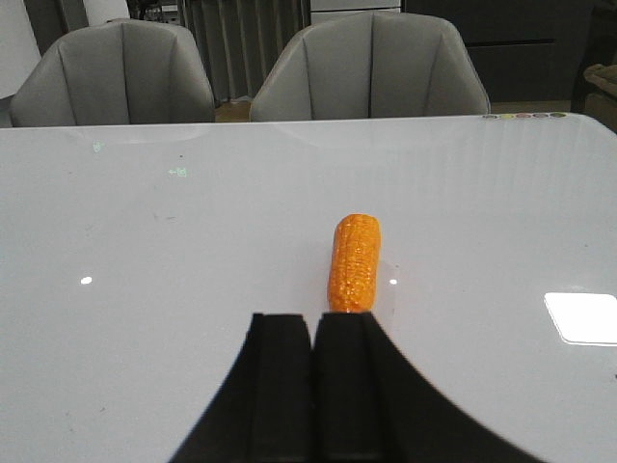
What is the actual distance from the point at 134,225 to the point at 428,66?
2.224 ft

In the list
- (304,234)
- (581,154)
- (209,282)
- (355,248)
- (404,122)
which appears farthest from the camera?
(404,122)

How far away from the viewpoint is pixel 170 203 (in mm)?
603

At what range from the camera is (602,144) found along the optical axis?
2.272 feet

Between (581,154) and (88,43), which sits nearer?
(581,154)

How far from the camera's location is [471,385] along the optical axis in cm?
32.2

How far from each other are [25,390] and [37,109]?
3.202 ft

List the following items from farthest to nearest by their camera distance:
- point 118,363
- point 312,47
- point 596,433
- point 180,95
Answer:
point 180,95 > point 312,47 > point 118,363 > point 596,433

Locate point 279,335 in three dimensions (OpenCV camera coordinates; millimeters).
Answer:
(-6, 26, 108)

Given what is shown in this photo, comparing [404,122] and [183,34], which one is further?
[183,34]

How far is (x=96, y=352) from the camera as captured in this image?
0.370 m

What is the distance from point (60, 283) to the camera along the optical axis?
45.5 centimetres

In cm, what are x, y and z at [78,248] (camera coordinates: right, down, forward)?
(-24.2, 3.0, 51.1)

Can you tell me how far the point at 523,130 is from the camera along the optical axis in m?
0.764

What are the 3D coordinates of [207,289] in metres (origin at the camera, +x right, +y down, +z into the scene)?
(-0.089, 0.063, 0.434)

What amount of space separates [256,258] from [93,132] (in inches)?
22.95

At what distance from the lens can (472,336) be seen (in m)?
0.362

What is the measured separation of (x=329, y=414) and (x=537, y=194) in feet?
1.813

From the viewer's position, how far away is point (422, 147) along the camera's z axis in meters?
0.728

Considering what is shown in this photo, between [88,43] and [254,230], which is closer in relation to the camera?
[254,230]

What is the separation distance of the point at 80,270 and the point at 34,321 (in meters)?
0.076

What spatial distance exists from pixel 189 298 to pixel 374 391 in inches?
13.99

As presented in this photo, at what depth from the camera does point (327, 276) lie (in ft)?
1.451
